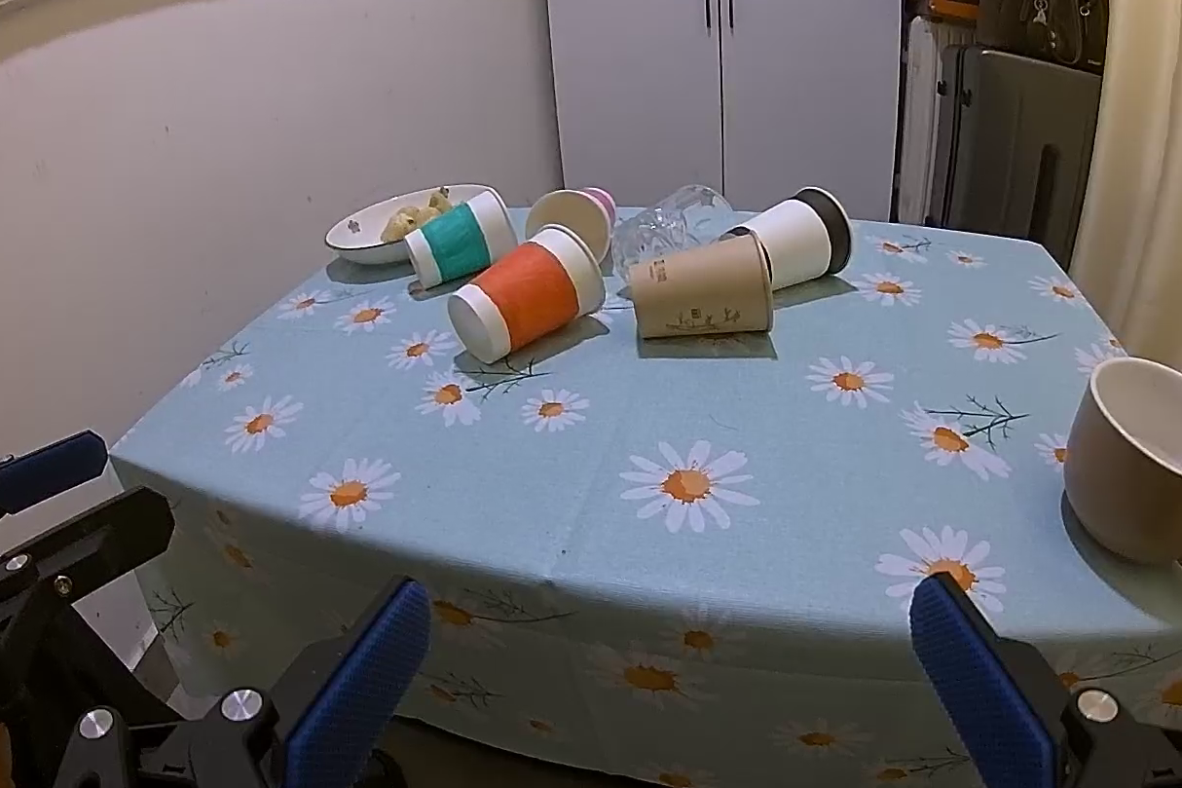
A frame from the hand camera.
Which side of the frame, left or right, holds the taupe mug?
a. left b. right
b
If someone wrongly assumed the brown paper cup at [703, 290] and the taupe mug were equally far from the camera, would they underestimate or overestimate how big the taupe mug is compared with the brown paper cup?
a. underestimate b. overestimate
b
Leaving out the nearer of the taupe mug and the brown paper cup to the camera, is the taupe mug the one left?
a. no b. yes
a
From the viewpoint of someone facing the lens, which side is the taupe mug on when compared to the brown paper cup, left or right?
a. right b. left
b
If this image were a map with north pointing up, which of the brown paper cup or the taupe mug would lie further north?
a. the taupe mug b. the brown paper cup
b
